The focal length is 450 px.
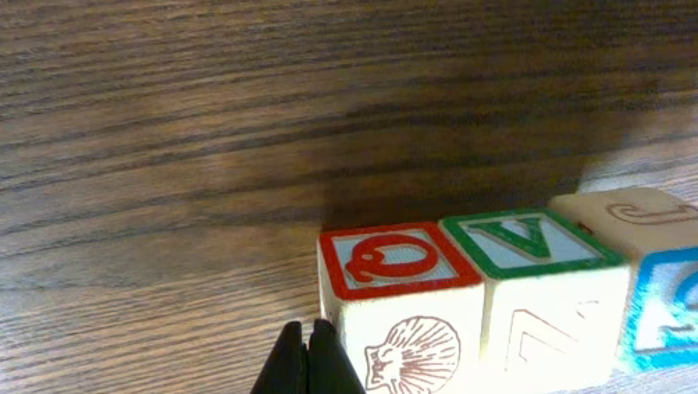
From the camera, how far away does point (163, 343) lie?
0.108 meters

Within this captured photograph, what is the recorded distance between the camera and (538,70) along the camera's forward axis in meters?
0.118

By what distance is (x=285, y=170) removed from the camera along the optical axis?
4.11 inches

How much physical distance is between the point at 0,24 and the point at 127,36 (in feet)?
0.072

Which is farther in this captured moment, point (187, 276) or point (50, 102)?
point (187, 276)

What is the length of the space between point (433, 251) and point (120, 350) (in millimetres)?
78

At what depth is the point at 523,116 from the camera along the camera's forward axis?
0.122 metres

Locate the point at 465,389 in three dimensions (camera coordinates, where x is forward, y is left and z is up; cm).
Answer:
(9.8, -2.4, -4.0)

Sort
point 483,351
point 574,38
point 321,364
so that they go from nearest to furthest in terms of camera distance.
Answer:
1. point 321,364
2. point 483,351
3. point 574,38

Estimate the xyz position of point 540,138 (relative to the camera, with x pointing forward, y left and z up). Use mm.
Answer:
(126, -51, 16)

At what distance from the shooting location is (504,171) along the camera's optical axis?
0.126 m

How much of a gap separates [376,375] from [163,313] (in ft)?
0.172

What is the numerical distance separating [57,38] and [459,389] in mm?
107

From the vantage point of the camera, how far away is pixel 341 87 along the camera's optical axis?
0.335ft

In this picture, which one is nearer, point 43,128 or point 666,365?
point 43,128

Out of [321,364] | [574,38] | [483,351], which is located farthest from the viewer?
[574,38]

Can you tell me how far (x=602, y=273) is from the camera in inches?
3.77

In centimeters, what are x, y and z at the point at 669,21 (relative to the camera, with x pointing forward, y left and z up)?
(12.7, -8.6, 4.8)

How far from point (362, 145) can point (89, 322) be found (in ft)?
0.249

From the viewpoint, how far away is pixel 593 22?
119 mm

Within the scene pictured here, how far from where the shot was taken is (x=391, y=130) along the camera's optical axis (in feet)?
0.361

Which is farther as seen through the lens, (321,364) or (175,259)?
(175,259)

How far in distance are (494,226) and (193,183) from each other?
72 mm
